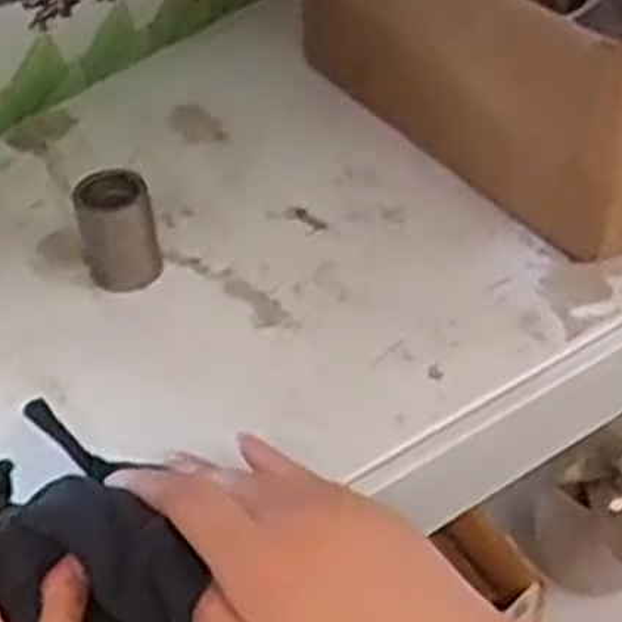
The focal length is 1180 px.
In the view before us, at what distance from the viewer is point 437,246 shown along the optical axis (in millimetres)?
535

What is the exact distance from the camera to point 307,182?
0.576 m

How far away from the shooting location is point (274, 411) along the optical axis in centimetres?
47.5

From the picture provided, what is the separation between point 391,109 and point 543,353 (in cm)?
15.8

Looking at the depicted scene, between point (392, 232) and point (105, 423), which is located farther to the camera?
point (392, 232)

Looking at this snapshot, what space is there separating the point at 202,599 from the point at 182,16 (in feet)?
1.274

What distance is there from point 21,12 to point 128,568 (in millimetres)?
292

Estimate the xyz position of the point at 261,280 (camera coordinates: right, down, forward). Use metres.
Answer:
(-0.022, -0.014, 0.532)

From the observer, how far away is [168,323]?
51.7cm

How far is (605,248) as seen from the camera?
51.6cm

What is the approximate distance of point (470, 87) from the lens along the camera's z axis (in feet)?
1.692

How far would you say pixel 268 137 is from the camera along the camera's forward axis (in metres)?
0.600

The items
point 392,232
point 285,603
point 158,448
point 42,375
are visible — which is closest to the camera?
point 285,603

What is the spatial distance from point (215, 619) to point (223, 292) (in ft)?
0.660

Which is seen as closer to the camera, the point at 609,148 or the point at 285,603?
the point at 285,603

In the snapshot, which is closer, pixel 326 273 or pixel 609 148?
pixel 609 148

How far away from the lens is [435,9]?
510 mm

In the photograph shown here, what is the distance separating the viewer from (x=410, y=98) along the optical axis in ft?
1.828

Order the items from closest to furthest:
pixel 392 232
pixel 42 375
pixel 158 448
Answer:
1. pixel 158 448
2. pixel 42 375
3. pixel 392 232

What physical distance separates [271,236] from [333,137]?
7.6cm

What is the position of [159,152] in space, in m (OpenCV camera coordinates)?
(-0.076, -0.080, 0.601)

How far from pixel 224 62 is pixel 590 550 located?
0.380 meters

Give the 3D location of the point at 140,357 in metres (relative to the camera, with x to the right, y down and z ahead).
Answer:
(-0.071, 0.020, 0.500)
